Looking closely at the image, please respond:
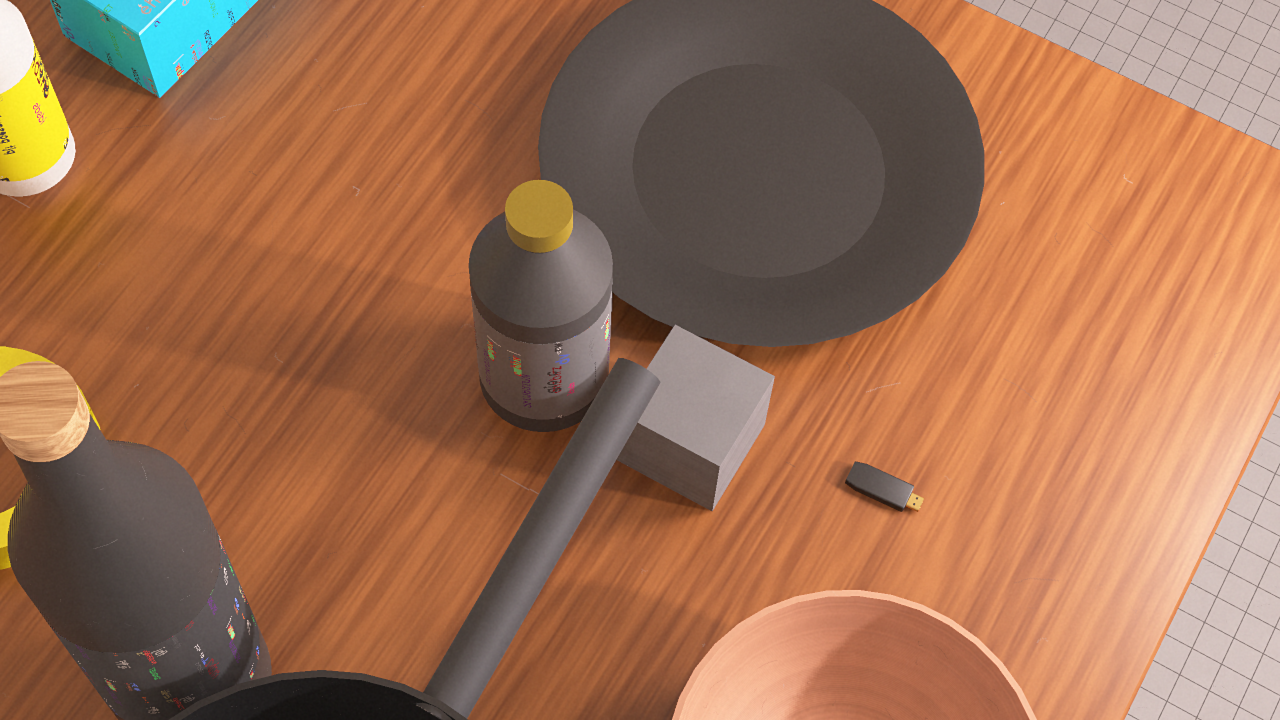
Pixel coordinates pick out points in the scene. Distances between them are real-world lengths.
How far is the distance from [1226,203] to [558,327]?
405mm

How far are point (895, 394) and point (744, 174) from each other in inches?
5.92

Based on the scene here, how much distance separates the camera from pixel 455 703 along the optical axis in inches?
31.35

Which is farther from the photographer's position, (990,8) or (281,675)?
(990,8)

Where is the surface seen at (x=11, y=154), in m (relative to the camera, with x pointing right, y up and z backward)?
(-0.326, 0.106, -0.998)

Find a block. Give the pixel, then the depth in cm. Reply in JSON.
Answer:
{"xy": [698, 418], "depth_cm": 92.4}

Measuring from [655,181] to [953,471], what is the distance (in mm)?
226

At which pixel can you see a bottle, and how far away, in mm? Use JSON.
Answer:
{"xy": [121, 556], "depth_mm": 715}

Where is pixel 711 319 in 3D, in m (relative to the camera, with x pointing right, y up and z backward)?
(0.037, 0.021, -0.991)

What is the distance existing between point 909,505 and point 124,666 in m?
0.39

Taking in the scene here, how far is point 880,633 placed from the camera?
2.950ft

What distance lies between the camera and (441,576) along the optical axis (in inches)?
37.08

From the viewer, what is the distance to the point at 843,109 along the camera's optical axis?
3.511 ft

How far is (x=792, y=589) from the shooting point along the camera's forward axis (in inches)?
37.18

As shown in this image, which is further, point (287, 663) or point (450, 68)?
point (450, 68)

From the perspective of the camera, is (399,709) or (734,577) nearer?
(399,709)

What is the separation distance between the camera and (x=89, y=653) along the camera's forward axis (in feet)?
2.52

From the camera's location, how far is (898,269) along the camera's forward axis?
101.1cm

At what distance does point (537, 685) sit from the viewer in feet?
3.01
